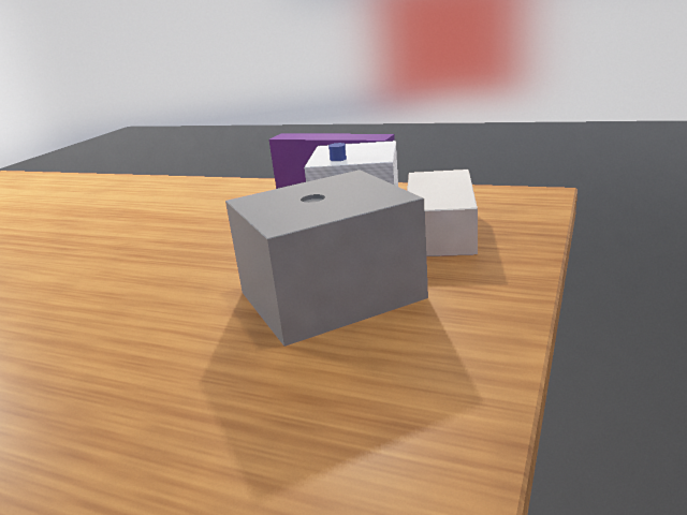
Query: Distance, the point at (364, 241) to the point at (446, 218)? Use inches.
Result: 4 in
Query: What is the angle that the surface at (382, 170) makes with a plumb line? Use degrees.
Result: 0°
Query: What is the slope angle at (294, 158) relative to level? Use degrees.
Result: 90°
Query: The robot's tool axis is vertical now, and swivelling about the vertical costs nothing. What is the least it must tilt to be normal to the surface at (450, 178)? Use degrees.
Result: 0°
